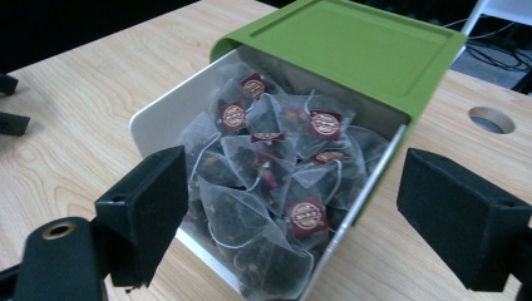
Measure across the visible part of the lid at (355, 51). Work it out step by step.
Physical size: about 13.6 cm
Opposite edges: (254, 22), (440, 76)
Size in the image = sqrt((440 - 254)^2 + (76 - 22)^2) = 194 px
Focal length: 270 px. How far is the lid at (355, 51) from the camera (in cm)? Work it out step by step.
Distance = focal length * physical size / size in the image = 270 * 13.6 / 194 = 18.9 cm
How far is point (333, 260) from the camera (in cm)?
21.9
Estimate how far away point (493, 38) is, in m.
1.534
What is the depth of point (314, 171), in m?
0.153
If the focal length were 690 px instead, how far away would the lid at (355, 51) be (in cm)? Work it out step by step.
Distance = focal length * physical size / size in the image = 690 * 13.6 / 194 = 48.4 cm
